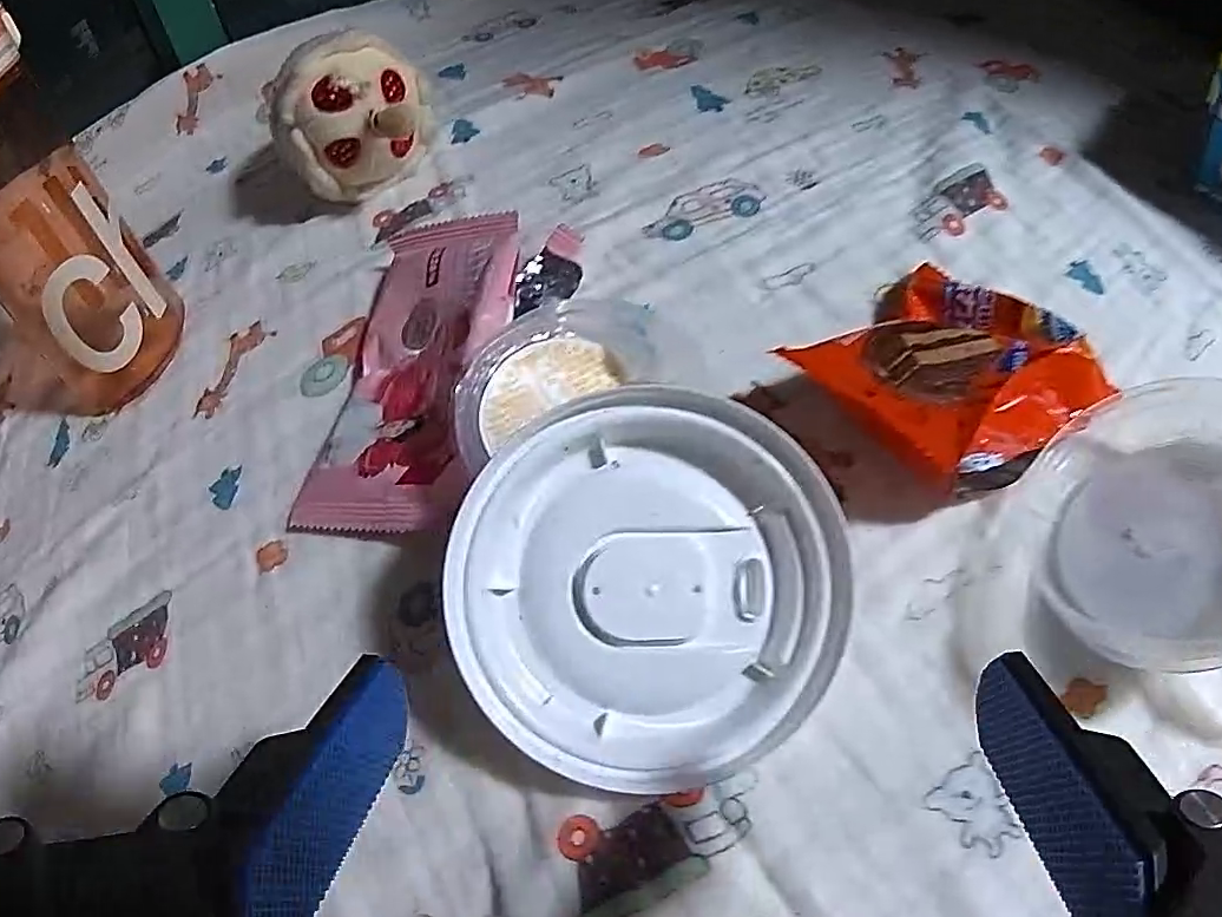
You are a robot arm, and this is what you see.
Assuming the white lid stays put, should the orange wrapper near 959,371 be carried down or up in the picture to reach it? down
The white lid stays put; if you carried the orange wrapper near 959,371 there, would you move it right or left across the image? left
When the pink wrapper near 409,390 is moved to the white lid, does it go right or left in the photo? right
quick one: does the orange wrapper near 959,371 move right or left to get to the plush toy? left
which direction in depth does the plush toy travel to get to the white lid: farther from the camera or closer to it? closer
